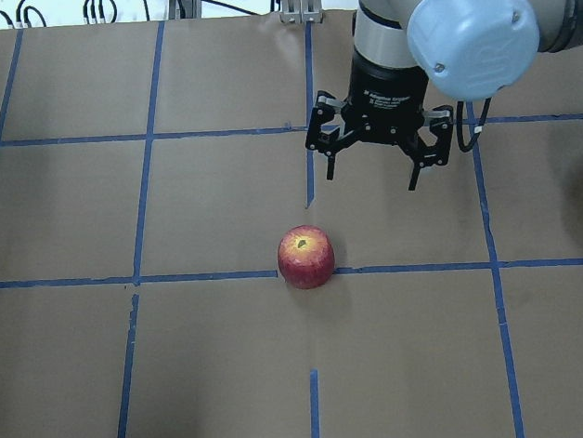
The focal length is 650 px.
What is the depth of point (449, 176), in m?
0.94
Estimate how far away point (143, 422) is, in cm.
80.9
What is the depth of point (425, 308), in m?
0.86
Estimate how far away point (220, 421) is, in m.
0.81
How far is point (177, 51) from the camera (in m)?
1.06
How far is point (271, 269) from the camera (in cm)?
89.0
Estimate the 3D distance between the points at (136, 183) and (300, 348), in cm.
35.4
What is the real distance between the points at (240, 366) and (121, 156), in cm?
38.8
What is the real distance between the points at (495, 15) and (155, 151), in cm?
67.6
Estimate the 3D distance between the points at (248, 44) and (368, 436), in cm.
65.6
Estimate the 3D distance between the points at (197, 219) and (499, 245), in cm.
42.5
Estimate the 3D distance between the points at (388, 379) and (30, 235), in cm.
55.0
